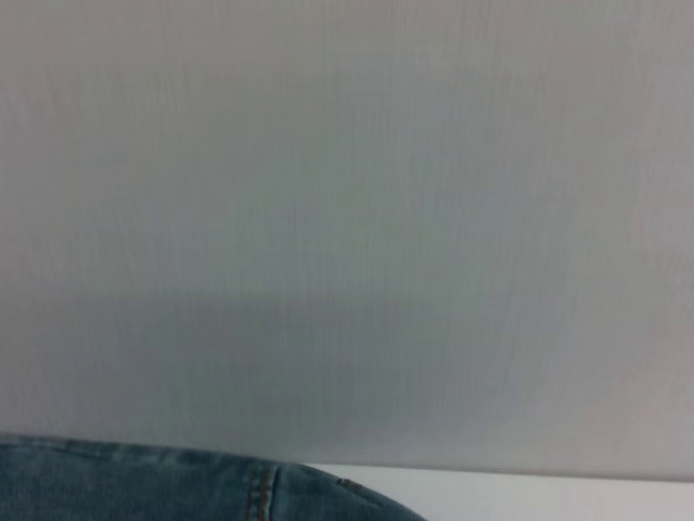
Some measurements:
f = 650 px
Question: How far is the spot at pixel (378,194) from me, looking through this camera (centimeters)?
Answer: 23 cm

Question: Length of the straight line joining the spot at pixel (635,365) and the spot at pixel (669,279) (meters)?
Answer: 0.06 m

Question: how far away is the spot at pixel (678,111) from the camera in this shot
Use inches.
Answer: 8 in

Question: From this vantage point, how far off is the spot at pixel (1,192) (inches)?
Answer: 9 in

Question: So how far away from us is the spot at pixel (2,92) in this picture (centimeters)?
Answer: 20 cm

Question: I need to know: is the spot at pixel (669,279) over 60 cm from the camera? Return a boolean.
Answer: False

